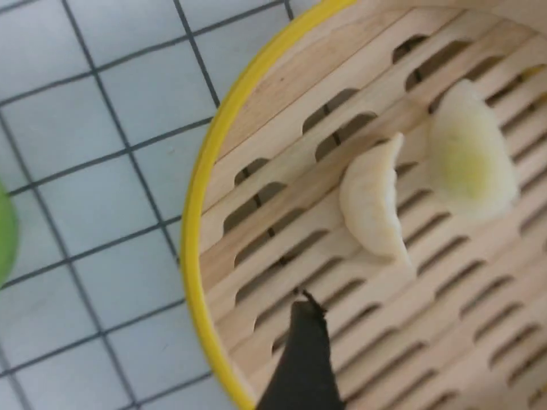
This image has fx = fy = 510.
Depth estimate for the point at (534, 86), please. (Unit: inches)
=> About 9.6 inches.
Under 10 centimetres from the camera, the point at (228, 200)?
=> No.
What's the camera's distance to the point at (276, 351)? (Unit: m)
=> About 0.238 metres.
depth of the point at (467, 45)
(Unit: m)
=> About 0.249 metres.
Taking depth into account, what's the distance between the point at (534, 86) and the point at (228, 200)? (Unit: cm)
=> About 15.0 centimetres.
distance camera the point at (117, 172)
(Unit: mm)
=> About 250 millimetres.
